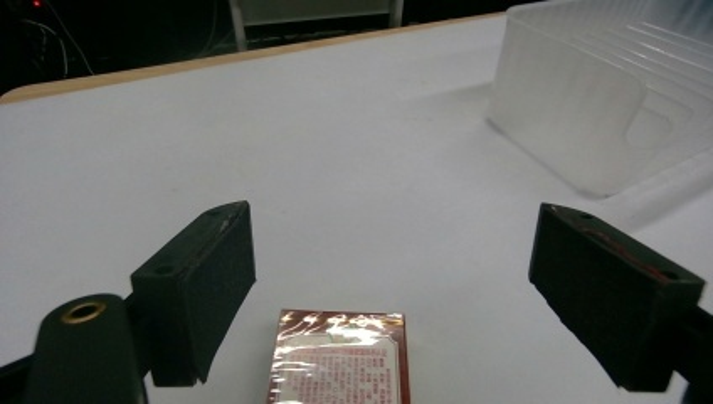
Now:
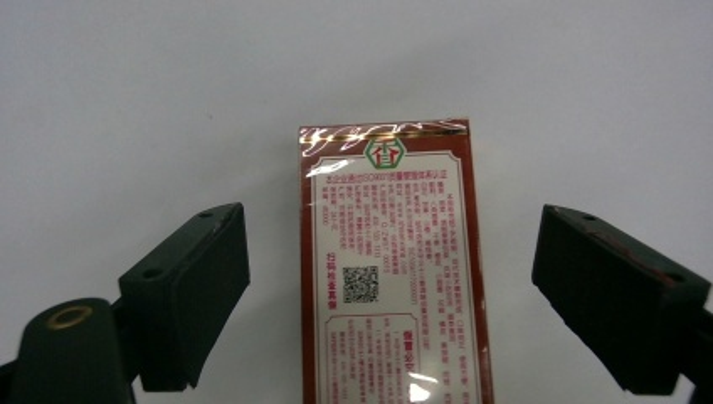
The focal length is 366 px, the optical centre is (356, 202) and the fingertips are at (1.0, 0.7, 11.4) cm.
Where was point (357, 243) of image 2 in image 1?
[311, 403]
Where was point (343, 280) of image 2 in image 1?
out of view
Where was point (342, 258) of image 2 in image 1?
out of view
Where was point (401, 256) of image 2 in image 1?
out of view
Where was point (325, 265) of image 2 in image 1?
out of view
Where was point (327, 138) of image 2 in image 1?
[299, 318]
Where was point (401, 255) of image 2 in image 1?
out of view
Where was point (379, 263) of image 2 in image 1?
out of view
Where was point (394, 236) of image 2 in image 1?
[342, 400]
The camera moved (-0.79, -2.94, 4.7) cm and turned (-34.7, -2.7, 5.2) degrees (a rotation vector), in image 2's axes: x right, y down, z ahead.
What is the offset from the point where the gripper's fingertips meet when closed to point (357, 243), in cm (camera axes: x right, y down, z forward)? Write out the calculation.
In image 1: (311, 403)
Lens distortion: small
With the camera's turn undone = (311, 403) rotated by (34.7, 2.7, -5.2) degrees = (340, 166)
Disparity in y = 166 - 243 = -77 px
Pixels from centre = 166 - 202 = -36 px
Depth = (focal length * move down - pixels from centre * move ahead) / disparity = (366 * (-2.94) - (-36) * 4.7) / (-77) = (-1076.04 - (-169.2)) / (-77) = -906.84 / (-77) = 11.8 cm
Right of the camera = (x - centre x) * depth / focal length = (357 - 356) * 11.8 / 366 = 0.0 cm
Down from the camera = (y - centre y) * depth / focal length = (243 - 202) * 11.8 / 366 = 1.3 cm
From the fingertips = (right, down, depth) - fingertips = (0.0, 1.3, 11.8) - (1.0, 0.7, 11.4) = (-1.0, 0.6, 0.4) cm
Between the fingers? yes
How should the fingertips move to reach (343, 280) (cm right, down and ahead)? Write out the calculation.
In image 1: out of view, so can't triangulate
Estimated depth ~ 11.9 cm
Right of the camera = (x - centre x) * depth / focal length = (343 - 356) * 11.9 / 366 = -0.4 cm
Down from the camera = (y - centre y) * depth / focal length = (280 - 202) * 11.9 / 366 = 2.5 cm
From the fingertips = (right, down, depth) - fingertips = (-0.4, 2.5, 11.9) - (1.0, 0.7, 11.4) = (-1.4, 1.8, 0.5) cm
Between the fingers? no
